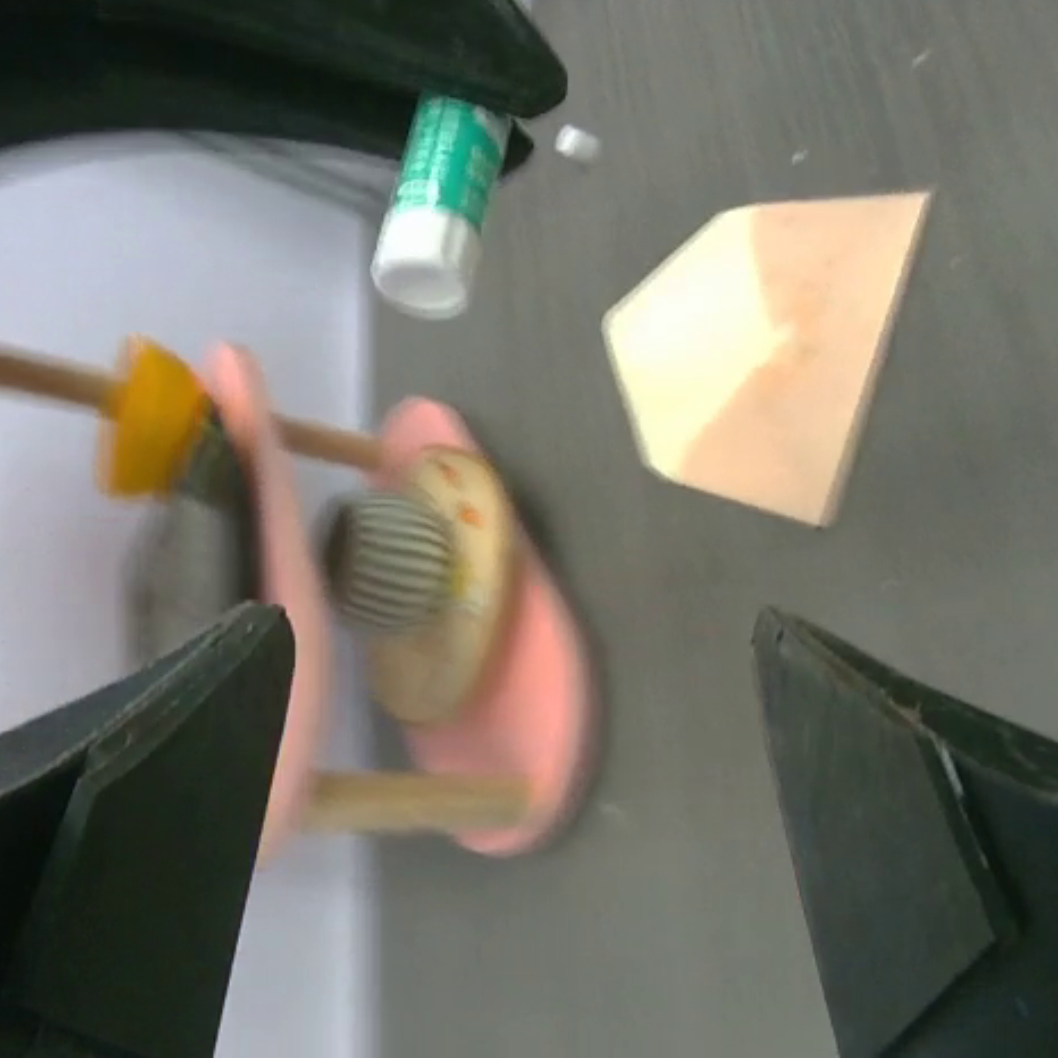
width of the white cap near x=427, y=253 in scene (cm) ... 1.9
